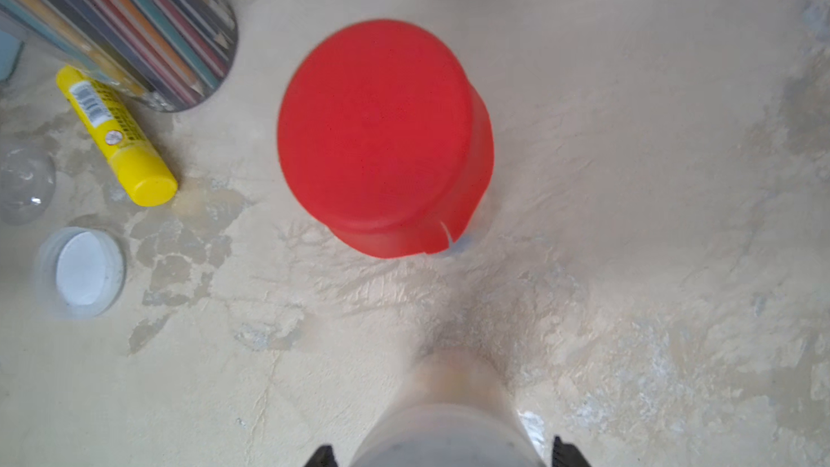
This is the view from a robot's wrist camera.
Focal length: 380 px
Give me the width of the red lid, please. Give it in millimeters.
About 75 millimetres, judging by the image.

distance from camera to the red lid? Give it in millimeters.
I'd say 122 millimetres.

